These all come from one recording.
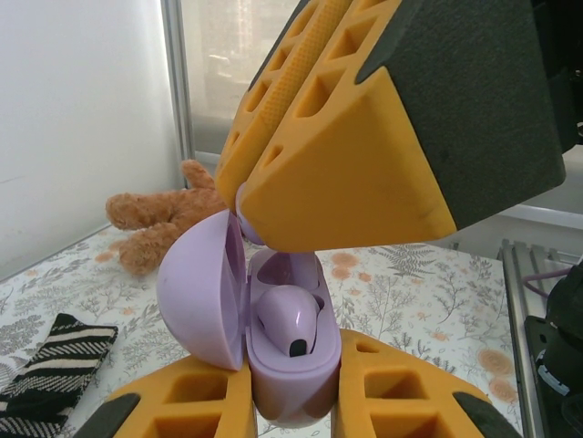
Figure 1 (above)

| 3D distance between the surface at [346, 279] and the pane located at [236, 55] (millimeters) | 559 |
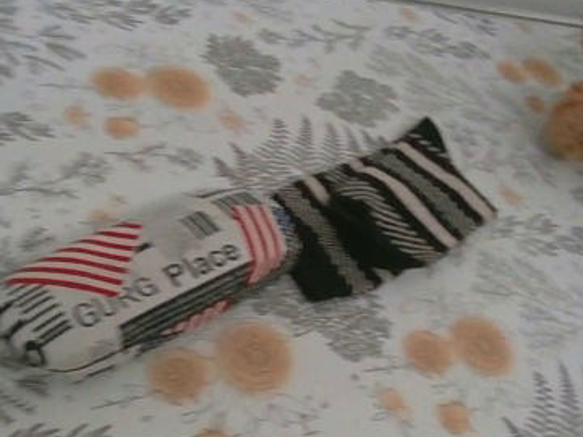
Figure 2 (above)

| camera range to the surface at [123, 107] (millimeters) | 396 |
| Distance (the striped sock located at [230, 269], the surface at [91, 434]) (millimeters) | 101 |
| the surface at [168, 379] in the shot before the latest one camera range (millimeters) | 71 |
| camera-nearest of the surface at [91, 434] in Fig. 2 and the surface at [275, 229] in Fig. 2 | surface at [91, 434] in Fig. 2 |
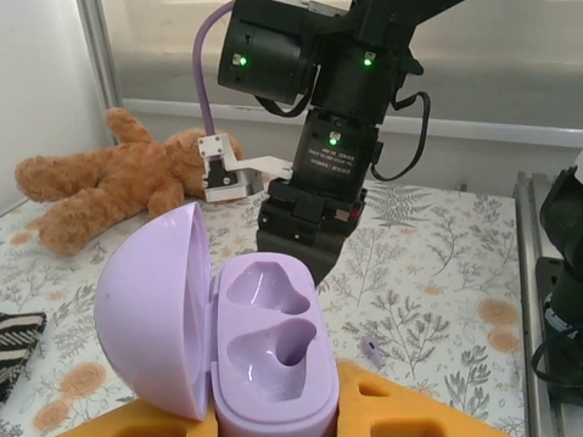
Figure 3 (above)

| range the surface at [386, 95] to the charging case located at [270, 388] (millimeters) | 276 |
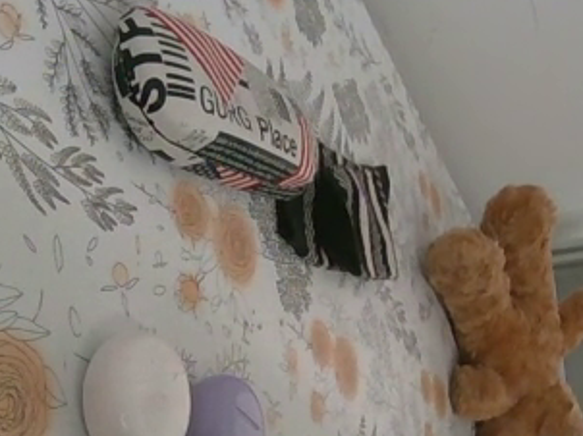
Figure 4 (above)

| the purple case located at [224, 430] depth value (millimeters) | 303 |
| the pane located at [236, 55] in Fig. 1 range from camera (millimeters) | 804 |
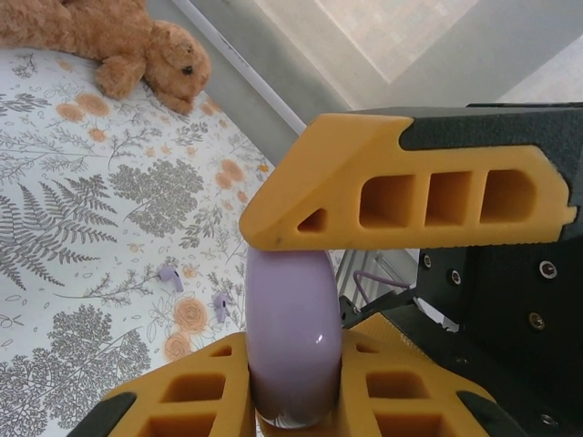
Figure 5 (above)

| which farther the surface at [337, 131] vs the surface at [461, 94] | surface at [461, 94] |
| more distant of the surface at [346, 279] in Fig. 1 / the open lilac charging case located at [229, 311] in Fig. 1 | surface at [346, 279] in Fig. 1 |
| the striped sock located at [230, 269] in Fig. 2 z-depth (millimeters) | 311 |
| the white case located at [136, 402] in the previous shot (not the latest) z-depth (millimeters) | 253 |
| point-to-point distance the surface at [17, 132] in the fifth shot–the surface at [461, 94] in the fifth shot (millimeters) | 690 |
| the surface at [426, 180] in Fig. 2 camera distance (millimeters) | 438 |
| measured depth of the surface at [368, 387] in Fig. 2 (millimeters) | 339 |
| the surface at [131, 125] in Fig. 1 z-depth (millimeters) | 776 |
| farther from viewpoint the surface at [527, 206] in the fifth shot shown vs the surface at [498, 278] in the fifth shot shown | surface at [498, 278] in the fifth shot shown |
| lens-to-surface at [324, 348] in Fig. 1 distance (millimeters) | 74 |
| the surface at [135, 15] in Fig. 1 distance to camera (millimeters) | 722 |
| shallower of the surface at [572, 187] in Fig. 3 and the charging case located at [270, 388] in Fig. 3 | charging case located at [270, 388] in Fig. 3 |
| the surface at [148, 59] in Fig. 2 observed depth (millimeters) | 431 |
